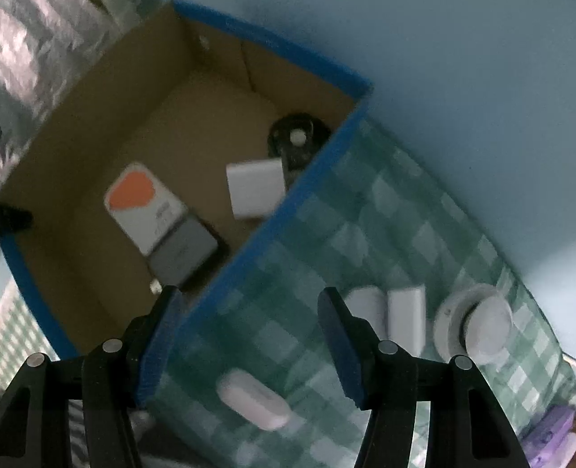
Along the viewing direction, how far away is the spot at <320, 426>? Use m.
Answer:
0.229 m
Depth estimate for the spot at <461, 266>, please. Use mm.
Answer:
251 mm
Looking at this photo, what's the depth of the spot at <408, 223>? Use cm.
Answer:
25.8 cm
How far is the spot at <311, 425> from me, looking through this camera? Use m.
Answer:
0.229 m
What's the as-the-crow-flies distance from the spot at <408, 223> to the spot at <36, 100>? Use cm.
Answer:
60.4 cm
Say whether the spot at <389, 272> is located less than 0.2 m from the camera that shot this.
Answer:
no
